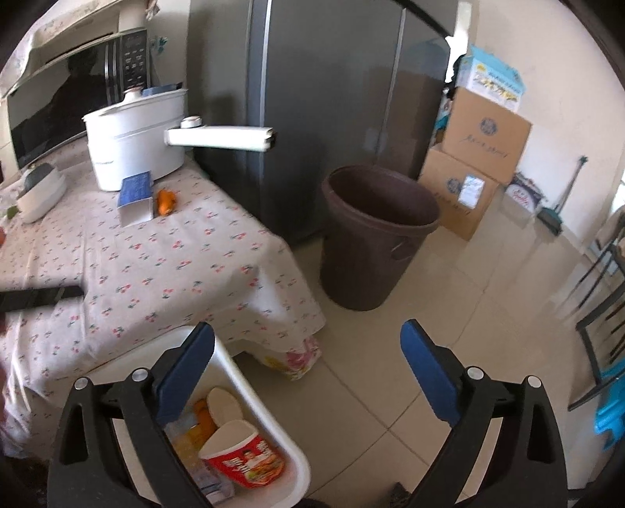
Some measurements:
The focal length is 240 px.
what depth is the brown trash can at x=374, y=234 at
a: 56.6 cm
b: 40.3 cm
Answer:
b
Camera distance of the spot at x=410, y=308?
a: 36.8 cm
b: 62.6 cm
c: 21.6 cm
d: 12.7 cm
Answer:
b
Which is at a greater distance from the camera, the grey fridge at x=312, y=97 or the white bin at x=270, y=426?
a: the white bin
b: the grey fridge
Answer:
b
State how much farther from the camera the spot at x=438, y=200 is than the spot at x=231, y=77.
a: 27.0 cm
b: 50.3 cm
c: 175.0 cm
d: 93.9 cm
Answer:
b
